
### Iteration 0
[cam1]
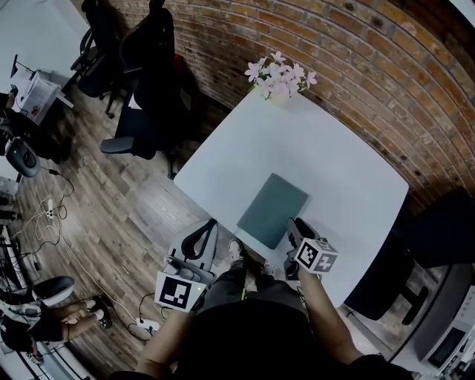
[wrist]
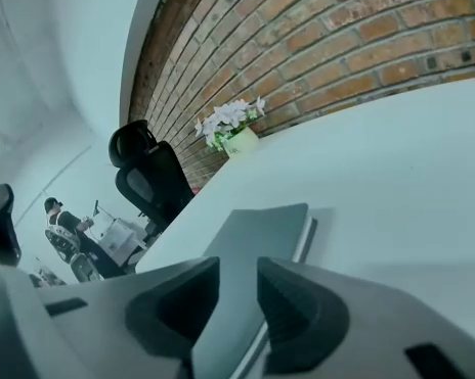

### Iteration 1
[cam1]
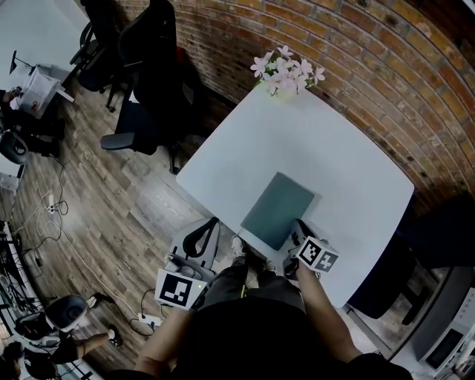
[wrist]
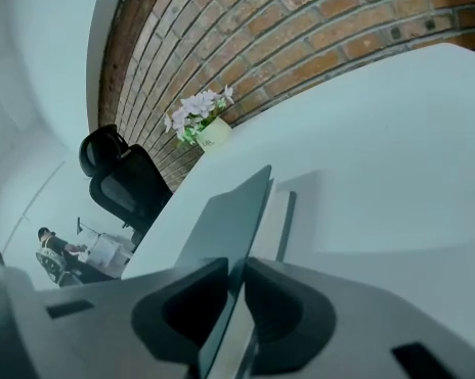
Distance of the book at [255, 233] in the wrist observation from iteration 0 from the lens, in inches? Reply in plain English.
Roughly 7.9 inches.
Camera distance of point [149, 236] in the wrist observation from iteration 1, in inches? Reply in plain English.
The depth is 15.2 inches.
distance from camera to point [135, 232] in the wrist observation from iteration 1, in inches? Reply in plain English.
Its depth is about 69.5 inches.
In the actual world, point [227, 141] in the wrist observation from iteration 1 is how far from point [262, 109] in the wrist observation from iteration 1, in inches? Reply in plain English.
My estimate is 7.0 inches.
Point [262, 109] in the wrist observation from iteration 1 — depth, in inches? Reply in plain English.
Looks like 19.8 inches.
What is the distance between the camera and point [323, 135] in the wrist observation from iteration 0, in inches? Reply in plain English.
Looks like 12.2 inches.
